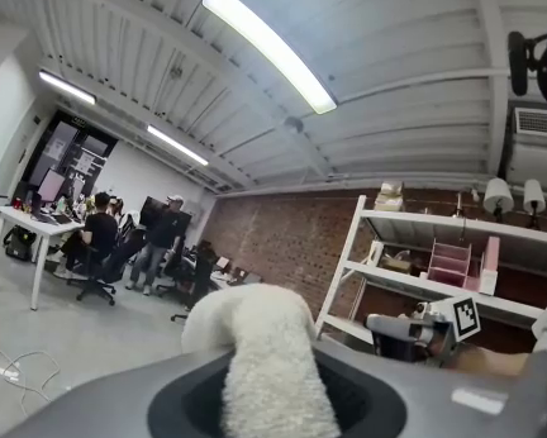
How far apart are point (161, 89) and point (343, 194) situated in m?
2.981

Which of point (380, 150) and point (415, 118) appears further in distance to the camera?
point (380, 150)

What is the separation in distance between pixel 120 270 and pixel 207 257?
1.101 meters

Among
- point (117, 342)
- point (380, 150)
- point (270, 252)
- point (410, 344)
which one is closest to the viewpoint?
point (410, 344)

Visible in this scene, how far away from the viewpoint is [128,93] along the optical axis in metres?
2.445

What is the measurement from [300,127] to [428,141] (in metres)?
1.321

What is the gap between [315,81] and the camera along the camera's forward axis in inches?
49.24

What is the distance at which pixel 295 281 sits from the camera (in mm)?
2431

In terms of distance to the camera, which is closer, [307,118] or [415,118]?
[415,118]

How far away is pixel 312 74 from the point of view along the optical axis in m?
1.203

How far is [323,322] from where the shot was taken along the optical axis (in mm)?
1245

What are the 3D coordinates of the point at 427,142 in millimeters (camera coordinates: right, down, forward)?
(1571, -837, 1648)

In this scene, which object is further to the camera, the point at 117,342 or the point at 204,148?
the point at 204,148

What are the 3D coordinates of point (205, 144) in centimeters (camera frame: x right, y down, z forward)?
(-129.4, -146.7, 354.5)

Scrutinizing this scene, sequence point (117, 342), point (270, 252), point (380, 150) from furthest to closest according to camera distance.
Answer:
point (270, 252) → point (380, 150) → point (117, 342)

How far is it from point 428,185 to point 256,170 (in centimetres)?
295.6

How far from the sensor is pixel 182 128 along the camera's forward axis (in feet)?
10.488

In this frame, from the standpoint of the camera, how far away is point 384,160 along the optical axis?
7.269 ft

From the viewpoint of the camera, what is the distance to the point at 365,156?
2318mm

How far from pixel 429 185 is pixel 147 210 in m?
5.265

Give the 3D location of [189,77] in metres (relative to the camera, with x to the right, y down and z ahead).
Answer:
(-1.001, -1.776, 2.014)

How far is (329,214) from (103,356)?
2.917m

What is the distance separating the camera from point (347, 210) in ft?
7.935
